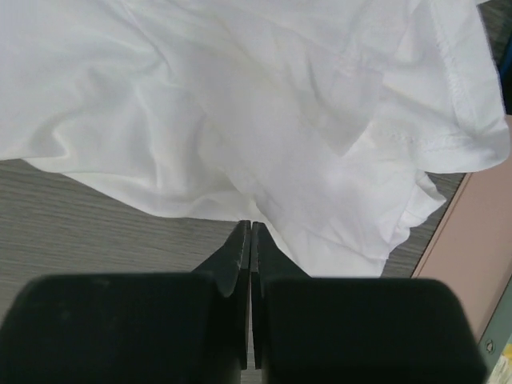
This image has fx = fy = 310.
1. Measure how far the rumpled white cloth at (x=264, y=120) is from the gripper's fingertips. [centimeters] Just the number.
5.3
